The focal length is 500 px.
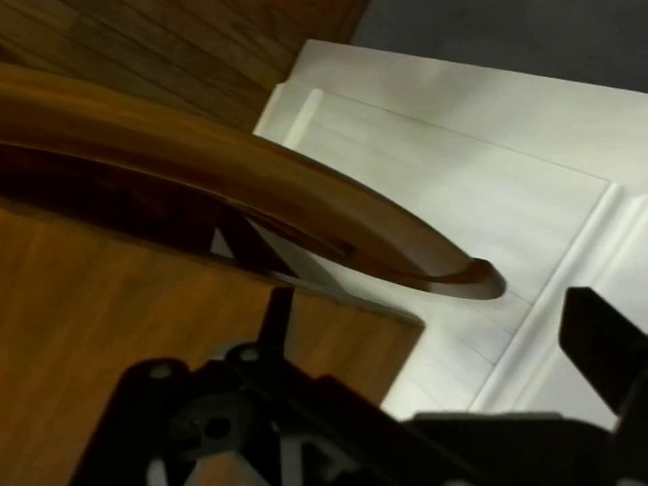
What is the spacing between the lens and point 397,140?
889 mm

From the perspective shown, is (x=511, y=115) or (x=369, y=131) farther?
(x=369, y=131)

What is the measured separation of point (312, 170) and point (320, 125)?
2.542 feet

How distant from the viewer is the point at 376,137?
0.94 meters

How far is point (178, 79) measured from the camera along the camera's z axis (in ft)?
3.69

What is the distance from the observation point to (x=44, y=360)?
43.9cm

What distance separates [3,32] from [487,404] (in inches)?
40.58

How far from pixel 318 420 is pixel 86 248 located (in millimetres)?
385

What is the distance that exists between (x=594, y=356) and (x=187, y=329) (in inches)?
16.64

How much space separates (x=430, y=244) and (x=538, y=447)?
31.0cm

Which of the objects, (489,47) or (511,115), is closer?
(511,115)

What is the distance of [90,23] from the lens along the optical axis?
99.0 centimetres

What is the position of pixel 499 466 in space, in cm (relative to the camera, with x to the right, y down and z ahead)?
(3.0, 3.8, 8.4)

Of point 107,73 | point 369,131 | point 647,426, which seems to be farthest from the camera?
point 107,73

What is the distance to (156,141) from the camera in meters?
0.28

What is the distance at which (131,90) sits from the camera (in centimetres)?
107.9

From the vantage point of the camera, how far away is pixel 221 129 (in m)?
0.30

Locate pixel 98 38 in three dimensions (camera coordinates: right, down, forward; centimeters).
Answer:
(-45.1, -41.0, 100.7)

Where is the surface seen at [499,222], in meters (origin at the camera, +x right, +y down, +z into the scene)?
(0.241, -0.028, 0.675)

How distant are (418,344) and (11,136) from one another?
587 millimetres

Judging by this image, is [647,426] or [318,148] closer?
[647,426]

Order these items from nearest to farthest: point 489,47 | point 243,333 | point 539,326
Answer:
1. point 243,333
2. point 539,326
3. point 489,47

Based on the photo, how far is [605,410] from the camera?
51.1 centimetres
